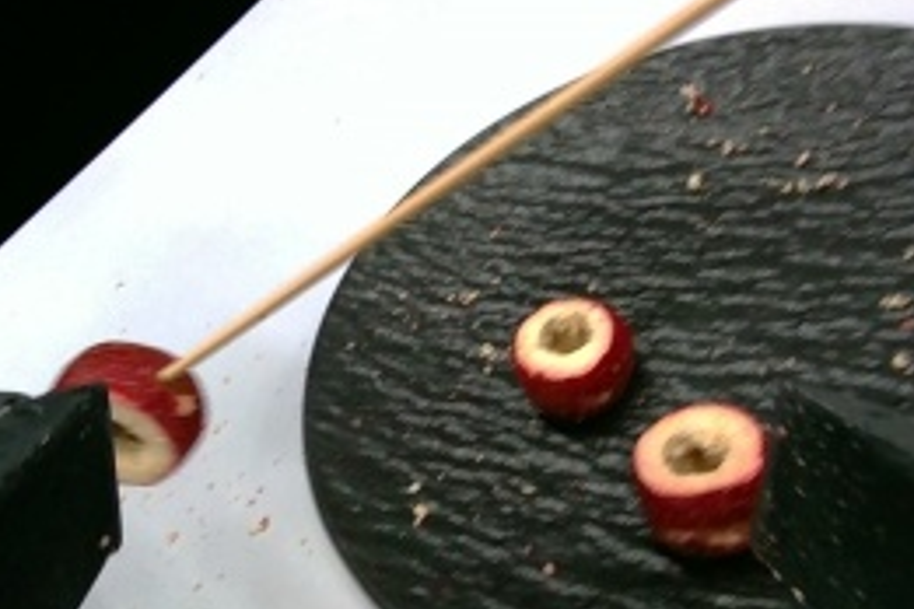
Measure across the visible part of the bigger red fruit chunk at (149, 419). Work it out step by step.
True size ≈ 2.7 cm
Endpoints: (100, 344), (179, 464)
Size in pixels = √((179 − 100)² + (464 − 344)²) = 144 px
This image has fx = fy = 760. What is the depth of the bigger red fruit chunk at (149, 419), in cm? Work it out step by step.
Depth = focal length × true size ÷ size in pixels = 760 × 2.7 ÷ 144 = 14.2 cm
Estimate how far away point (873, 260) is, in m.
0.182
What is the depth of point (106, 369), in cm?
14.2
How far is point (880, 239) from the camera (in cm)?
18.4
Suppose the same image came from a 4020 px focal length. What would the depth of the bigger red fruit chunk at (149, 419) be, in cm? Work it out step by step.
Depth = focal length × true size ÷ size in pixels = 4020 × 2.7 ÷ 144 = 75.4 cm
